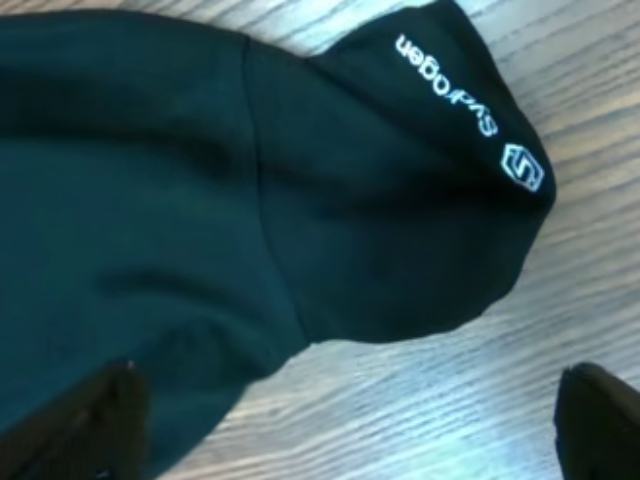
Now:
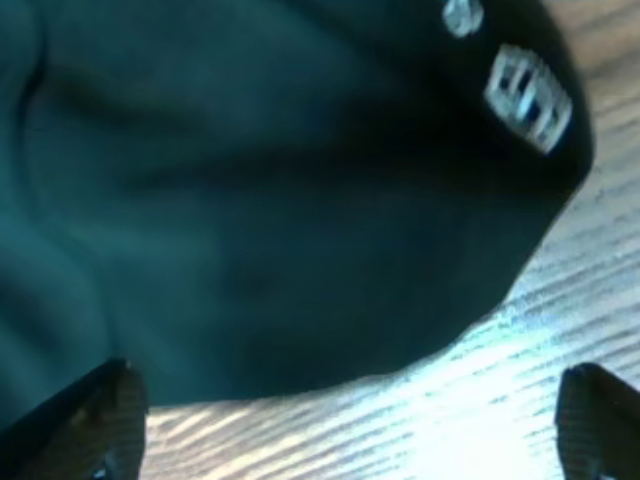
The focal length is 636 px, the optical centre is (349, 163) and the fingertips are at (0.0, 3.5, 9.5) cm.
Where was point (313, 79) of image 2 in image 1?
[404, 159]
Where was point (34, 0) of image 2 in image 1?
[255, 124]
